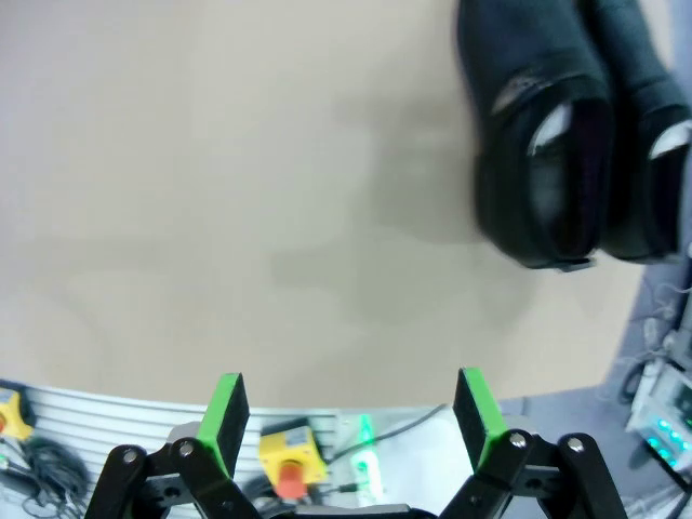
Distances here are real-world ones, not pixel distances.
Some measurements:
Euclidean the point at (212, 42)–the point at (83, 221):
17.1 centimeters
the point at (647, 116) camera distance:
19.9 centimeters
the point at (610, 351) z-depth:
36.9 centimeters
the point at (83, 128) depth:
24.1 centimeters
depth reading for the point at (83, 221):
26.5 centimeters
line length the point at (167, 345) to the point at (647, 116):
41.4 centimeters
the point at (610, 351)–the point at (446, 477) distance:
25.2 centimeters
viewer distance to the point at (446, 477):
43.7 centimeters
